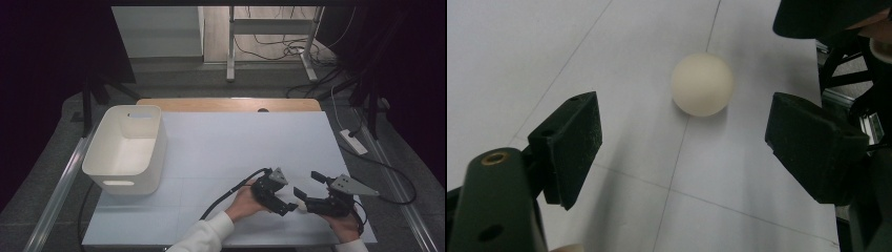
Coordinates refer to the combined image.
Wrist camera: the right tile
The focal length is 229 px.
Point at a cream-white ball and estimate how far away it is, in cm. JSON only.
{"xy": [702, 84], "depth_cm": 13.0}
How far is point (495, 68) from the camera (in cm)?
14.5
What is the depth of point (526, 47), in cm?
15.9
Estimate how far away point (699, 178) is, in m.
0.14
